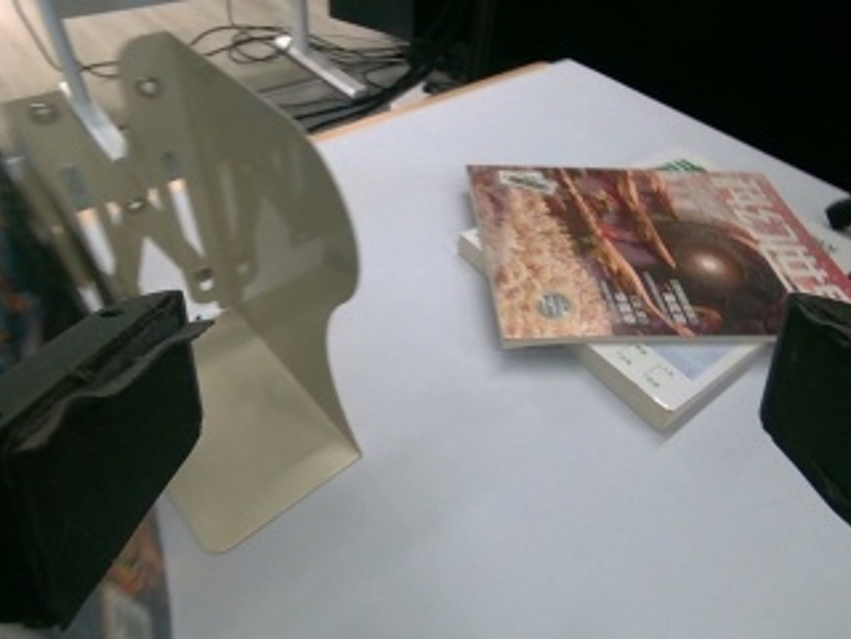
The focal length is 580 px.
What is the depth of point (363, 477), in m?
0.296
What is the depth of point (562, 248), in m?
0.400
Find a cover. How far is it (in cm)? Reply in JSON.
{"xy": [636, 254], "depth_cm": 40.4}
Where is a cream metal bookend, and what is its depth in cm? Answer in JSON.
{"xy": [219, 206], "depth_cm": 29.5}
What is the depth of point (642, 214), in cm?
43.9
